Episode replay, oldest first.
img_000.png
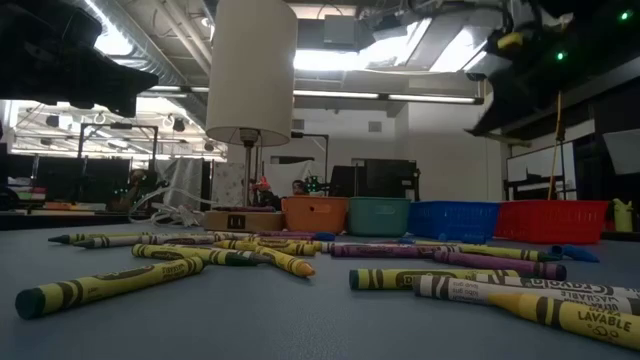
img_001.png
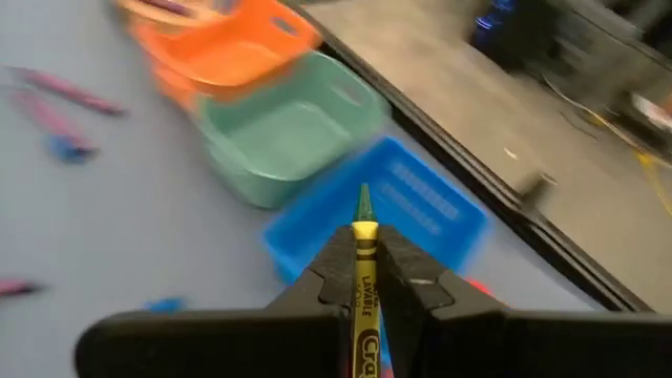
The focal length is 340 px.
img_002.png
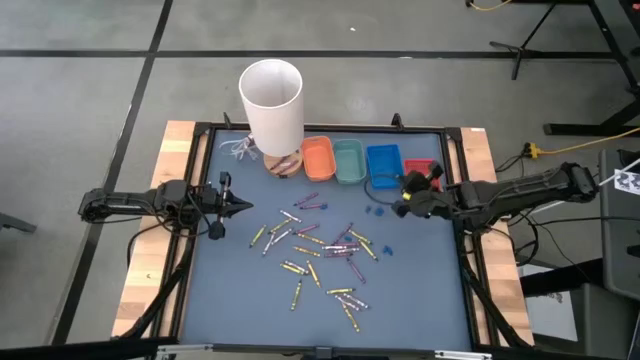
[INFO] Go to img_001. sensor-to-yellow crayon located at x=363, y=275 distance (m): 0.1
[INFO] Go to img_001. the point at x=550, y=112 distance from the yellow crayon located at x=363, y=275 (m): 2.7
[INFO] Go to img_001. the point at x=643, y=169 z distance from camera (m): 2.3
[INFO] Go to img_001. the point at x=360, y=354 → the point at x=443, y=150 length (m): 0.3
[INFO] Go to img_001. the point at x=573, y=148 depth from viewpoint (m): 2.2
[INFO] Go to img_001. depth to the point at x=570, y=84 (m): 2.6
